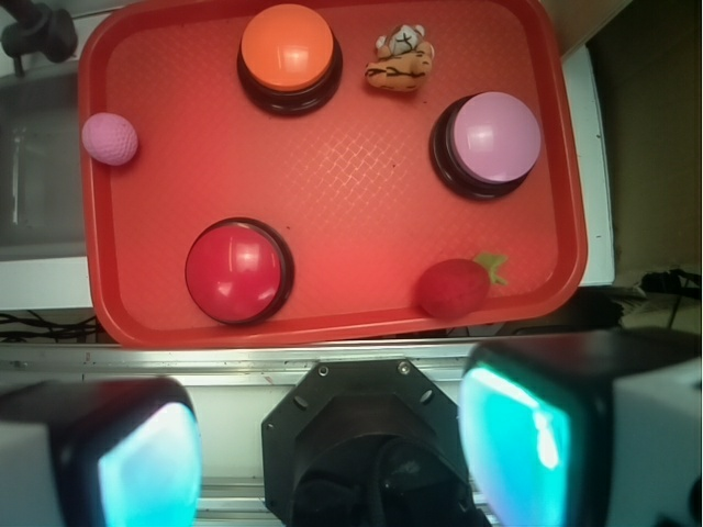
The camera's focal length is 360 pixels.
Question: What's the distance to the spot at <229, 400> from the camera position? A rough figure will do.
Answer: 30cm.

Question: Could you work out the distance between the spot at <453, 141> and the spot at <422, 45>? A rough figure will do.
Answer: 8cm.

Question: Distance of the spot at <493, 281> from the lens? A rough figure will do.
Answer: 30cm.

